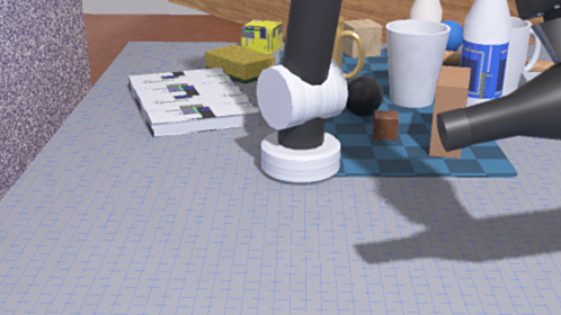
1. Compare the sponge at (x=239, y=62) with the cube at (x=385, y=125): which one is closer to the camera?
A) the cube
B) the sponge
A
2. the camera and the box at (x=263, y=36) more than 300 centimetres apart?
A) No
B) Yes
A
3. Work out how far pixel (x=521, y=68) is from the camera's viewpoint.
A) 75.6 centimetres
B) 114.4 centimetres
B
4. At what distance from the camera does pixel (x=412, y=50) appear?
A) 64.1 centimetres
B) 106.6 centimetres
B
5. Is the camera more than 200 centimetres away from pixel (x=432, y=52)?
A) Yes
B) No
B
